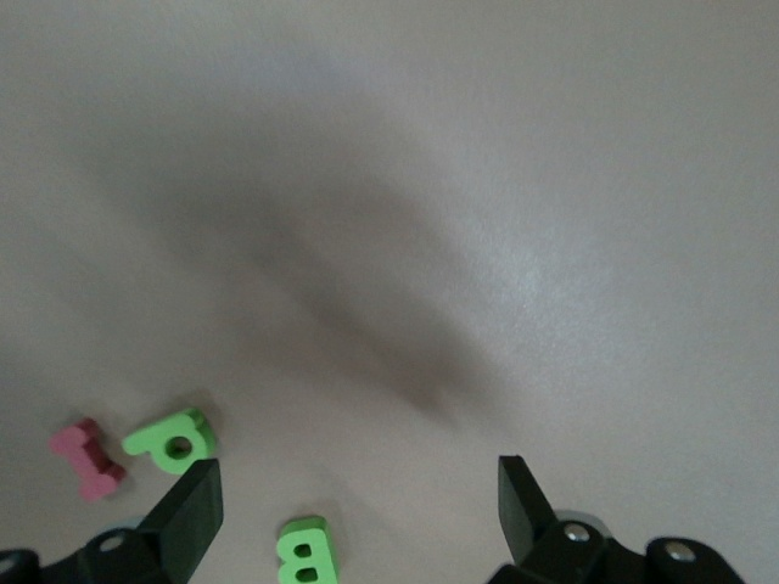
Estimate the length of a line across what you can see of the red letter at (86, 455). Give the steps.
Physical span ≈ 3.3 cm
Opposite edges: (68, 426), (110, 493)
Span in pixels = √((110 - 68)² + (493 - 426)²) = 79 px
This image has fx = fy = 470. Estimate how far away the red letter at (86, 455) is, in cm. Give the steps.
Distance = focal length · physical span / span in pixels = 470 · 3.3 / 79 = 19.6 cm
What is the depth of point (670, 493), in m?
0.20
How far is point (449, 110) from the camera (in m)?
0.18
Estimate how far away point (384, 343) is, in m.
0.19
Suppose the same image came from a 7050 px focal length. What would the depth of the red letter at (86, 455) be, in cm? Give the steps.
Distance = focal length · physical span / span in pixels = 7050 · 3.3 / 79 = 294.5 cm
